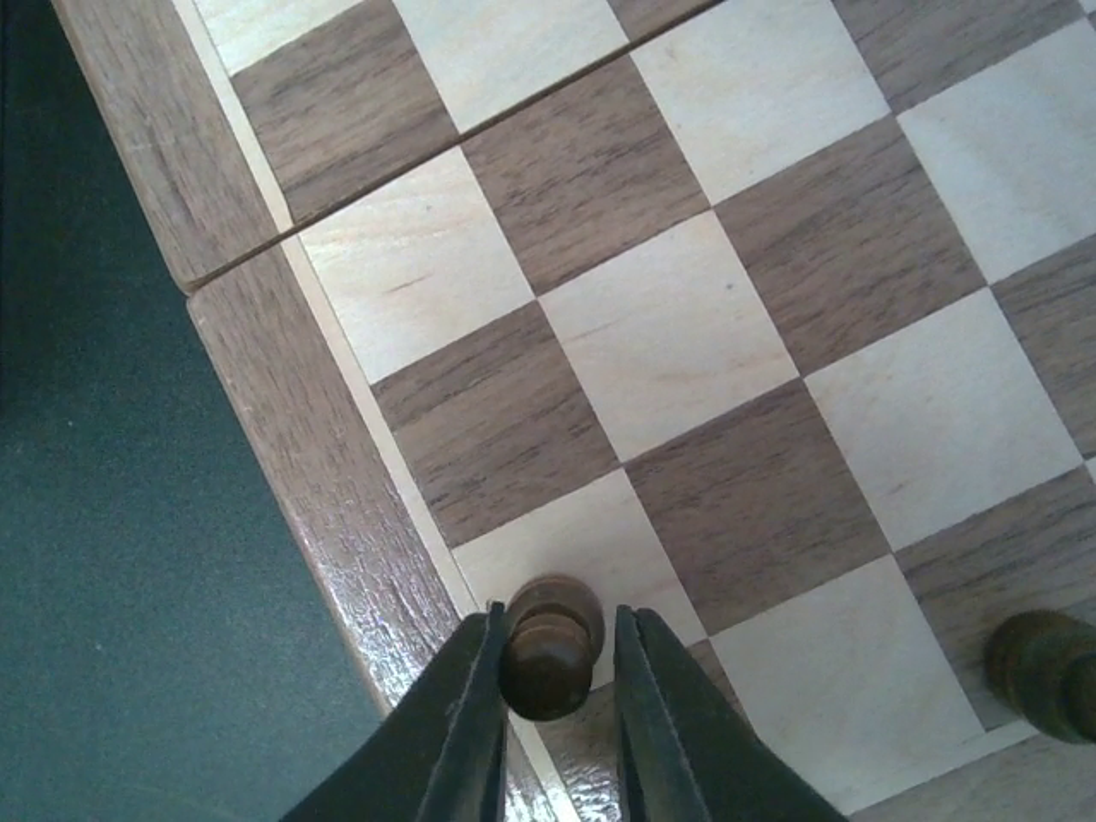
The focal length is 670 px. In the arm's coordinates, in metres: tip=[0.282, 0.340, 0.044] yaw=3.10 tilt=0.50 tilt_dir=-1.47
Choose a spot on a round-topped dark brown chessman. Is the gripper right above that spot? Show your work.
Round-topped dark brown chessman: at (557, 624)
Going straight down, the gripper lands at: (560, 646)
Offset right in the picture ≈ 0.001 m
Offset up in the picture ≈ 0.005 m
Picture right, in the arm's axes = (cos(yaw), sin(yaw)) = (cos(3.10), sin(3.10)) = (-0.999, 0.042)
Picture up, in the arm's axes = (-sin(yaw), cos(yaw)) = (-0.042, -0.999)
Move = offset right × picture right + offset up × picture up = 0.001 × (-0.999, 0.042) + 0.005 × (-0.042, -0.999) = (-0.001, -0.005) m
Target = tip + move = (0.282, 0.340) + (-0.001, -0.005) = (0.281, 0.335) m
Distance to move = √((-0.001)² + (-0.005)²) = 0.005 m
Lined up (within 0.02 m)? 0.005 < 0.02, so yes
